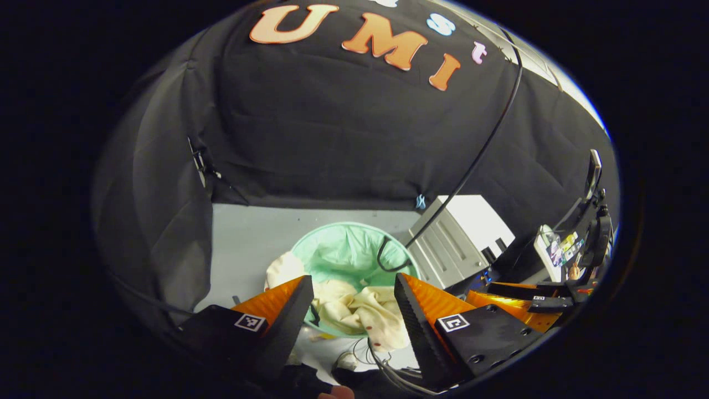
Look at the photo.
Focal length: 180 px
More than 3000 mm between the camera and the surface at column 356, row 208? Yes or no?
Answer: no
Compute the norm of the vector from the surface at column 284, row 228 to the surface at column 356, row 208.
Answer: 48.0 cm
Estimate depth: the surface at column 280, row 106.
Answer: 60.0 cm
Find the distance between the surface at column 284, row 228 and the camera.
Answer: 92.2 cm
